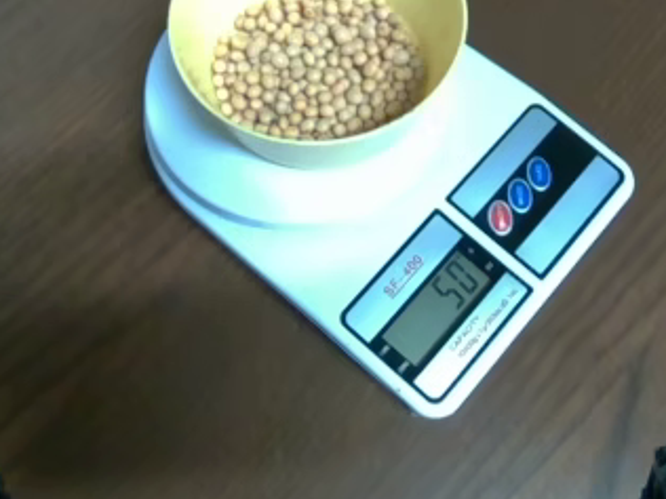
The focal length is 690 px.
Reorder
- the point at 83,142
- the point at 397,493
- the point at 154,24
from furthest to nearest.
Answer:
the point at 154,24 > the point at 83,142 > the point at 397,493

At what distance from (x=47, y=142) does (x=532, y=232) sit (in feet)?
0.804

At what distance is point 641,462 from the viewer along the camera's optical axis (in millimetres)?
284

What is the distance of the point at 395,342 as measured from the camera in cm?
28.8

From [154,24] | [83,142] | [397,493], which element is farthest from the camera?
[154,24]

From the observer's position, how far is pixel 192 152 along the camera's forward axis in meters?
0.302

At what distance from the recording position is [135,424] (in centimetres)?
29.8

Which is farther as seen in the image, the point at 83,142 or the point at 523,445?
the point at 83,142

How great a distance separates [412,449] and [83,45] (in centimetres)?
27.3

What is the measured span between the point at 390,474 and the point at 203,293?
117 mm

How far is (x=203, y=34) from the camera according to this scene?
0.963ft

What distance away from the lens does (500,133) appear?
1.045 feet

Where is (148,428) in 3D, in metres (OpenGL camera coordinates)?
(-0.080, -0.078, -0.297)

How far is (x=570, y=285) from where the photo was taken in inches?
12.30

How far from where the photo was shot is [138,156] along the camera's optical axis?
1.137ft

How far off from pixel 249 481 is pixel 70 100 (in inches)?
8.57

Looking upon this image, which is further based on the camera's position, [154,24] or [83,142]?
[154,24]

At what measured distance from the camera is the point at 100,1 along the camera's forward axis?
0.384m

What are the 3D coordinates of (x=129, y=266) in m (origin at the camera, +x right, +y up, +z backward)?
(-0.097, -0.008, -0.325)

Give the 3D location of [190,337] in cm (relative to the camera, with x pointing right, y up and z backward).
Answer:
(-6.5, -4.0, -31.1)

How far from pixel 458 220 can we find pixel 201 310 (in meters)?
0.124

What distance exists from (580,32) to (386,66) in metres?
0.127

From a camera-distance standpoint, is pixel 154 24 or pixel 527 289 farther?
pixel 154 24
